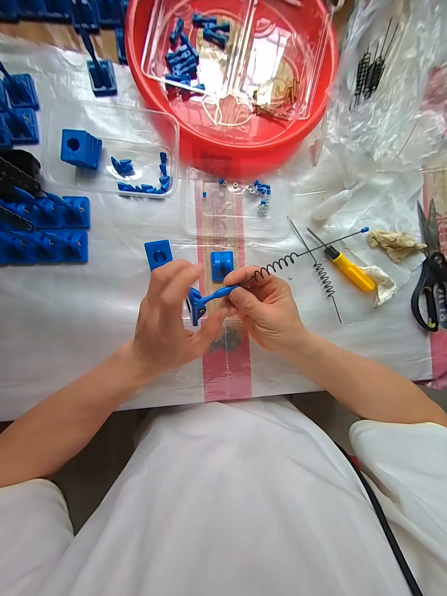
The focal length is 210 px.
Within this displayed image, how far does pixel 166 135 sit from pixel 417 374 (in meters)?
0.564

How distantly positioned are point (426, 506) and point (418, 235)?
371 millimetres

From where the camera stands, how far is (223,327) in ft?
1.041

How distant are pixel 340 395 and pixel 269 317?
0.185 meters

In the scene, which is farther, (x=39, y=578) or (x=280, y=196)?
(x=280, y=196)

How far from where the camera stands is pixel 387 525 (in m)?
0.181

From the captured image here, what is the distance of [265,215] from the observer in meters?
0.328

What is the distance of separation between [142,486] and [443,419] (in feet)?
1.253

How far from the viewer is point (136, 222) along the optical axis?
30.9 centimetres

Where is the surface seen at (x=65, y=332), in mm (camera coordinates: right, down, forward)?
(-223, 49, 289)

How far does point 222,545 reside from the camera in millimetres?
152

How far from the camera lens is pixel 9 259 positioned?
285 millimetres

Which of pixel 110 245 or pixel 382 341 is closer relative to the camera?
pixel 110 245

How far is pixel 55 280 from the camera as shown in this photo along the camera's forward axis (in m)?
0.295

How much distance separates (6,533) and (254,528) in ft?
0.725

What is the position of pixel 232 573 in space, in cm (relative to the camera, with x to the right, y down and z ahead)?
(0.6, 18.8, 14.0)

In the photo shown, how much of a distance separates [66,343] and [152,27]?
0.448m

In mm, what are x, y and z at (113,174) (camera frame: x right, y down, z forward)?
(-164, -185, 307)

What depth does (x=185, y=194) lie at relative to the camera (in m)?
0.318

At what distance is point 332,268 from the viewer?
1.111 feet

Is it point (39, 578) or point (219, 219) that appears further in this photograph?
point (219, 219)
